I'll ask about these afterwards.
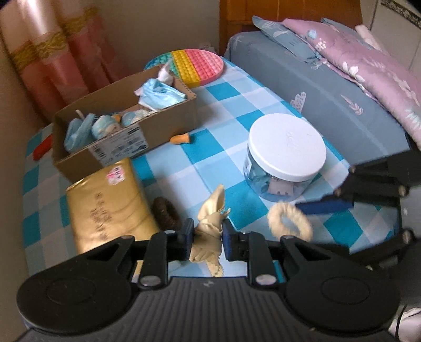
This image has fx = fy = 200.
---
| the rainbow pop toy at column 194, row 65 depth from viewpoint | 42.0 centimeters. |
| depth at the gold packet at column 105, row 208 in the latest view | 18.2 centimeters. |
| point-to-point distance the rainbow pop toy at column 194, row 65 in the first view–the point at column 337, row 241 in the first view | 46.2 centimeters. |
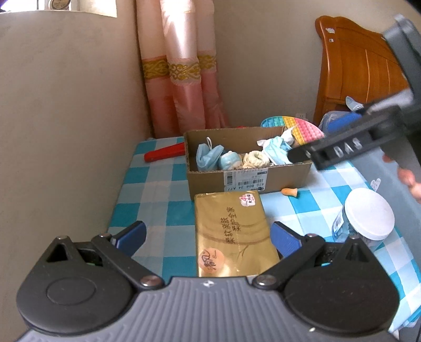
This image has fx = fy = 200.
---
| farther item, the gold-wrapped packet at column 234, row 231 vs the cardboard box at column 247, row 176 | The cardboard box. |
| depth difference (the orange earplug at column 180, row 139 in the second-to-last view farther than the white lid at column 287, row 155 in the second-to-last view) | 9.2 centimeters. |
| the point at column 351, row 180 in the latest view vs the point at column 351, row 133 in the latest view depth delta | 26.0 centimeters. |
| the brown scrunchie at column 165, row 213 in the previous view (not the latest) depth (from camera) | 20.5 centimeters. |
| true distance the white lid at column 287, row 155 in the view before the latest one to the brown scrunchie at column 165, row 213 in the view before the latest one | 14.7 centimeters. |
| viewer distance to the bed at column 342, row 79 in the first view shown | 63.6 centimeters. |
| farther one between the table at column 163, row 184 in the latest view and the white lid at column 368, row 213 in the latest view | The table. |
